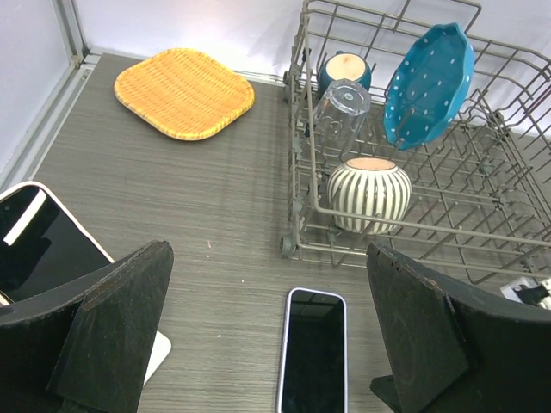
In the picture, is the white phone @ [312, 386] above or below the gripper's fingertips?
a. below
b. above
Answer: a
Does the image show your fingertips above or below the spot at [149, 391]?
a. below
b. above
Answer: b
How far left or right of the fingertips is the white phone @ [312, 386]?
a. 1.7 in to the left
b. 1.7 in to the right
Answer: b
